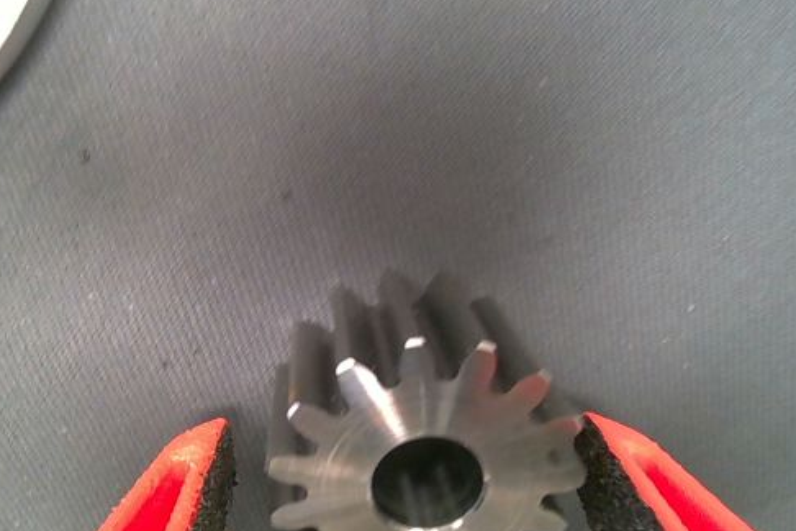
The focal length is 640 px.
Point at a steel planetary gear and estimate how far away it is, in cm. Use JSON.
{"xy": [418, 453], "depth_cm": 9.2}
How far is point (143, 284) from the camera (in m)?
0.094
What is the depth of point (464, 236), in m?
0.095
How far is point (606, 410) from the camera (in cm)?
10.8
